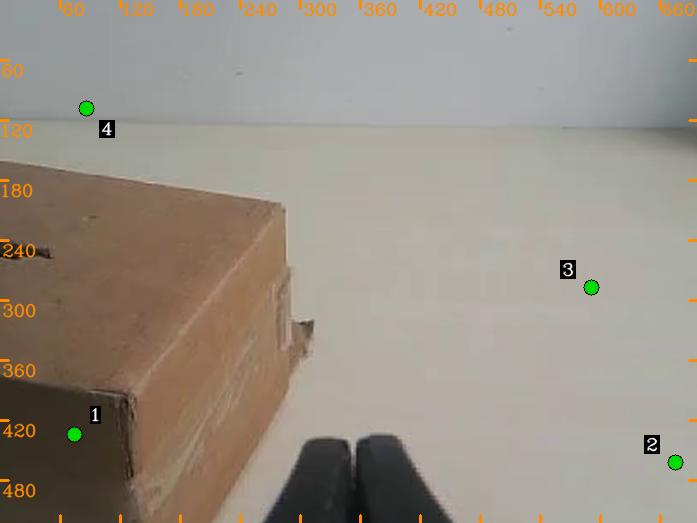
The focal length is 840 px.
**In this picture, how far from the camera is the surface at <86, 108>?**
About 702 millimetres.

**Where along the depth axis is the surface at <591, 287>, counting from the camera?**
About 493 millimetres.

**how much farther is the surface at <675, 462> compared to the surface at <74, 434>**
About 109 millimetres.

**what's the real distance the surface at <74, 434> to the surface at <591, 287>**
About 324 millimetres.

